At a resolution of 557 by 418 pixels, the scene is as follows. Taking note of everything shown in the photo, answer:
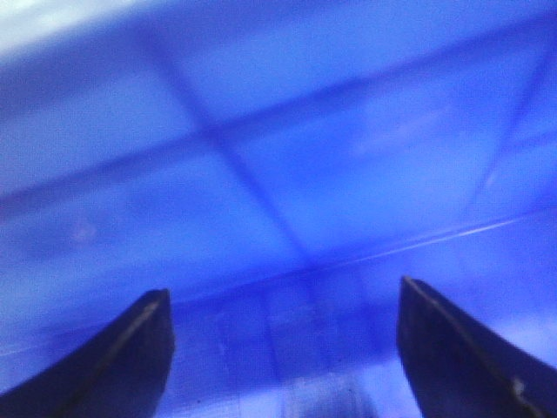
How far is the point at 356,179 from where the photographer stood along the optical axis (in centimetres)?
10.7

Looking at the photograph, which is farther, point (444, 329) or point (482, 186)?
point (482, 186)

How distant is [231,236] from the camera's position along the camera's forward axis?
125mm

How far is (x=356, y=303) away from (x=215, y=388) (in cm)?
6.8

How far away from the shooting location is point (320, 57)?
0.212ft

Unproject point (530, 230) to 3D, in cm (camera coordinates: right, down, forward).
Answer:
(9.9, 1.2, 17.1)

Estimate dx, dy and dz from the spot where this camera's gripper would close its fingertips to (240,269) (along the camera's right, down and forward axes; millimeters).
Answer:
(-16, -6, 41)

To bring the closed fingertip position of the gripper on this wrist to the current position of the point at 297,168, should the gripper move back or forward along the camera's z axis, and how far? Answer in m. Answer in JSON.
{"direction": "back", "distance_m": 0.022}

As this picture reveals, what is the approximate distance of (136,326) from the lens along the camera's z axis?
92 mm

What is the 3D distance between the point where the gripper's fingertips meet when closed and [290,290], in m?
0.066

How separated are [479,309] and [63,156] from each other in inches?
6.09

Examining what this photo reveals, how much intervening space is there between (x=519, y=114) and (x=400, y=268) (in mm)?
95

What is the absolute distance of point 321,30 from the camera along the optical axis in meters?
0.060

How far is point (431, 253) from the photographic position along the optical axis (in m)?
0.176

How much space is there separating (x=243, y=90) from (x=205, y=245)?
0.225 feet

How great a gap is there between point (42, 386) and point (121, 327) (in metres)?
0.021

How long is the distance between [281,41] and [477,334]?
0.220ft

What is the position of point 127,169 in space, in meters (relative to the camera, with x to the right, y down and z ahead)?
(-0.029, -0.006, 0.081)

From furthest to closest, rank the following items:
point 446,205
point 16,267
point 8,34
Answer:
1. point 446,205
2. point 16,267
3. point 8,34

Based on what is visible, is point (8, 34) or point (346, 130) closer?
point (8, 34)

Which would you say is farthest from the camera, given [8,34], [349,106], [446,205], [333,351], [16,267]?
[333,351]

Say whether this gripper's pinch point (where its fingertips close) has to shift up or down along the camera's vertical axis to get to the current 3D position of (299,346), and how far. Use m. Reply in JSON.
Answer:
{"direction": "down", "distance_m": 0.028}

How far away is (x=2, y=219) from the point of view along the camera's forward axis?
87mm

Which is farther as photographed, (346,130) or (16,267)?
(16,267)

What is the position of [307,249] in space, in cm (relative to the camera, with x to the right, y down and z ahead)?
(0.9, 1.8, 15.3)

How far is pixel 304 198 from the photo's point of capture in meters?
0.111

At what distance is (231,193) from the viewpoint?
99mm
